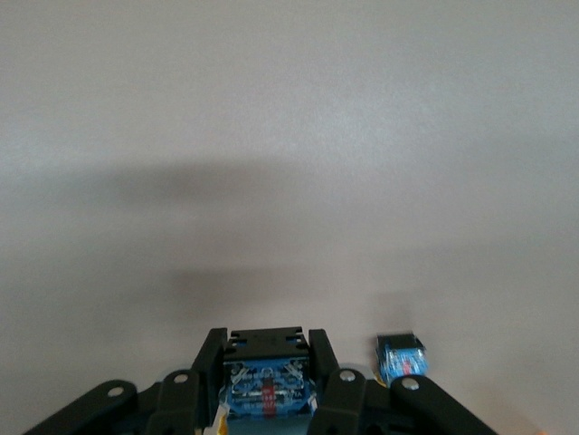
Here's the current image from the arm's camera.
- distance pixel (447, 254) to pixel (360, 50) (cm): 17.5
- pixel (96, 397) distance to camera (cm): 10.4
- estimated depth of pixel (17, 193) (cm): 26.5
- estimated 3D distance, pixel (519, 132) to pixel (431, 45) (cm): 9.7
- 3D distance between pixel (413, 235) and pixel (17, 193) (cm): 31.1
- pixel (519, 132) depth estimate (cm): 27.1
- distance camera to pixel (431, 45) (cm): 25.6
